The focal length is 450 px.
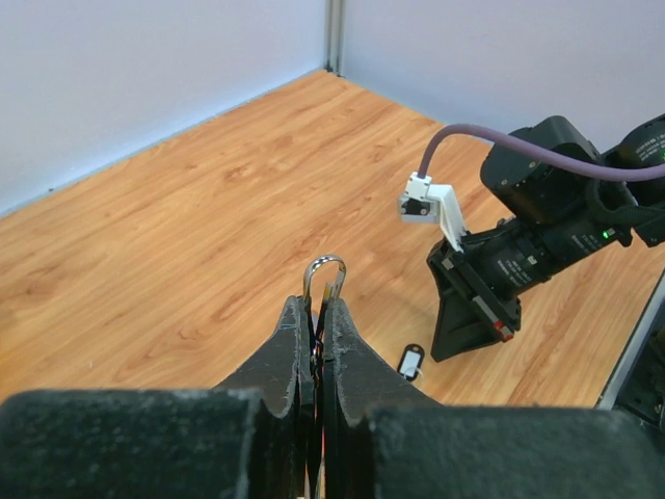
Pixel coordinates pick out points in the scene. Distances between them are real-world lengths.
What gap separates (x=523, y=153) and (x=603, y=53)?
48.7 centimetres

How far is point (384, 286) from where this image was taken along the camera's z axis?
21.77 inches

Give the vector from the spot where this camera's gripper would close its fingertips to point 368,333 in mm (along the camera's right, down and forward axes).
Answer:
(45, 75, 355)

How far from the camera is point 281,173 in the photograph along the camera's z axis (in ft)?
2.294

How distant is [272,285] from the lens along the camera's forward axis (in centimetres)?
54.4

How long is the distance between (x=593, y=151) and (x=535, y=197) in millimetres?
52

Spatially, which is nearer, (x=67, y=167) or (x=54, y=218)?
(x=54, y=218)

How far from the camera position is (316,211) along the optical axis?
641 mm

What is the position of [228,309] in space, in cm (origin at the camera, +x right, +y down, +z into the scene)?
(-12.1, 6.9, 51.7)

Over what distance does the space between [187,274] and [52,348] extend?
0.163 metres

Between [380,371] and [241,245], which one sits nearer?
[380,371]

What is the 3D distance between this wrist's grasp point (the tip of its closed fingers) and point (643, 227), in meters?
0.278

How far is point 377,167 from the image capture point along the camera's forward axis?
2.365ft

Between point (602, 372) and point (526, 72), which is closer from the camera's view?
point (602, 372)

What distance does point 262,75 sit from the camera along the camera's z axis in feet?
2.860

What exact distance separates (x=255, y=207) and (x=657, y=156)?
0.468 m

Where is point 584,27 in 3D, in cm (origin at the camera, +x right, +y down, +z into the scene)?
(36.8, -32.4, 66.2)

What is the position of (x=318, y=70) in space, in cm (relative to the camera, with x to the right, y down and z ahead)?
(-3.1, -37.7, 94.8)

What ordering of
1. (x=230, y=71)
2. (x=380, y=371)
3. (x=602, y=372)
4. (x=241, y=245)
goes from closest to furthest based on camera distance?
(x=380, y=371) < (x=602, y=372) < (x=241, y=245) < (x=230, y=71)

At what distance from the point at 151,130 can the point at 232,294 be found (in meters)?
0.379

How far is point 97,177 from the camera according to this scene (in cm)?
66.7

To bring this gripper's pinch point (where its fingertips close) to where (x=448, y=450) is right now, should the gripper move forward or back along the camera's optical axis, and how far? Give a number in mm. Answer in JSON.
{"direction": "back", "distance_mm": 116}

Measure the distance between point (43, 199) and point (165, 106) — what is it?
0.243 meters

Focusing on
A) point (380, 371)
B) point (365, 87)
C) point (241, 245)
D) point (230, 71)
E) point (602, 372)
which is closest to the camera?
point (380, 371)

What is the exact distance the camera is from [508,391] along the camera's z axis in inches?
18.27

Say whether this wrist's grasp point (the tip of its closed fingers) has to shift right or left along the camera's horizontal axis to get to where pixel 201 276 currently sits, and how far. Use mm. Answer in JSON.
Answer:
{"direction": "left", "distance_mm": 157}

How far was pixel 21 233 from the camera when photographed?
58.3 centimetres
